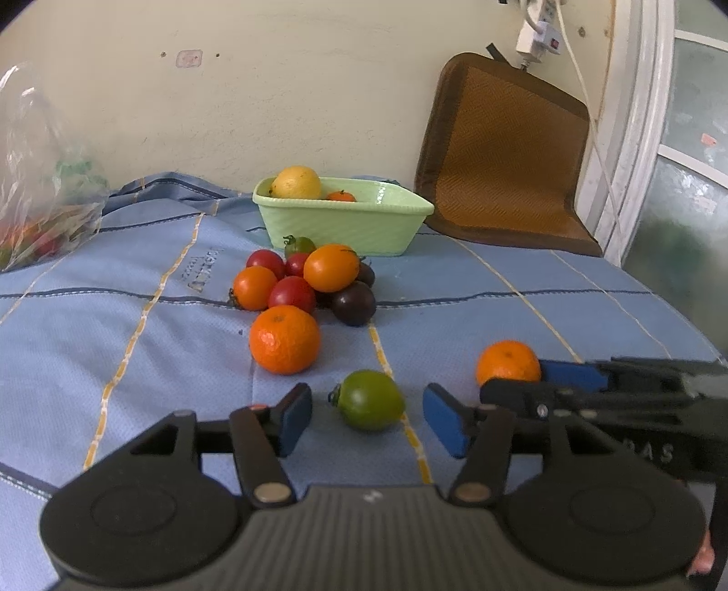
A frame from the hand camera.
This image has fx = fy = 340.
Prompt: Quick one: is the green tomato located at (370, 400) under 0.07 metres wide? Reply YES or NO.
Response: YES

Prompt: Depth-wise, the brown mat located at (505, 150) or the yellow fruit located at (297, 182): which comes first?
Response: yellow fruit

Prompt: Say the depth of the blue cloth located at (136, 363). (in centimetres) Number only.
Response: 16.1

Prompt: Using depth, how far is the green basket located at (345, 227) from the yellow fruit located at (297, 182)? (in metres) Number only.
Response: 0.109

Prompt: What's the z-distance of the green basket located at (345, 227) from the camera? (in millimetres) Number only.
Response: 296

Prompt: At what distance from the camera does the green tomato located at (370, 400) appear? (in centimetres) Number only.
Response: 14.6

